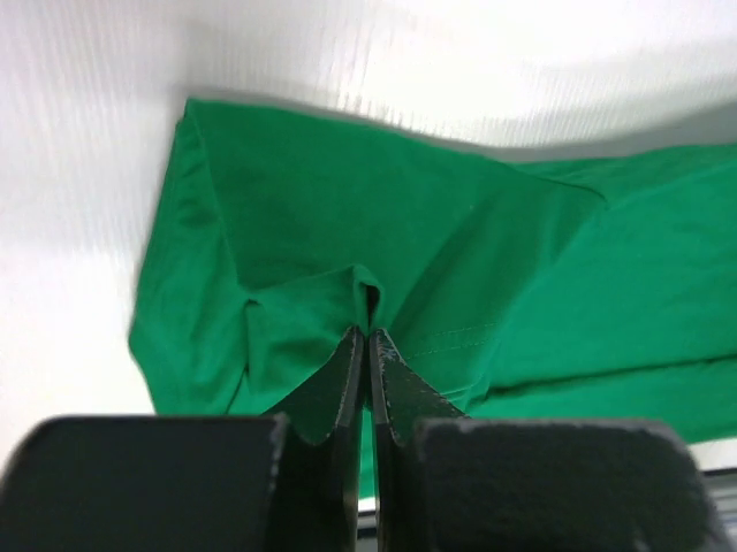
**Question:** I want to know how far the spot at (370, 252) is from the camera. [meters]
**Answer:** Approx. 0.254 m

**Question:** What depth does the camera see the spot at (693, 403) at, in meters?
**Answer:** Approx. 0.394 m

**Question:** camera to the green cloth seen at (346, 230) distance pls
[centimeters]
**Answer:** Approx. 24.7 cm

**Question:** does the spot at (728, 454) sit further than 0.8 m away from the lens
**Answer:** No

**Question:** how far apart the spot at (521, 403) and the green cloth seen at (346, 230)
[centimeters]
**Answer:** Approx. 19.8 cm

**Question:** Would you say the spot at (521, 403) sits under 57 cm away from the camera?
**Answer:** Yes

